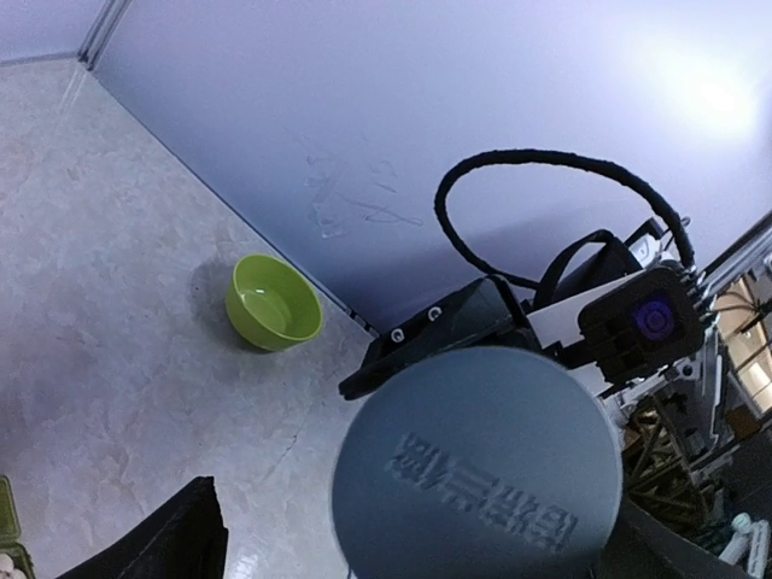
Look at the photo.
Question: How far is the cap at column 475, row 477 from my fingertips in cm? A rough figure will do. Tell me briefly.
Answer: Approximately 4 centimetres.

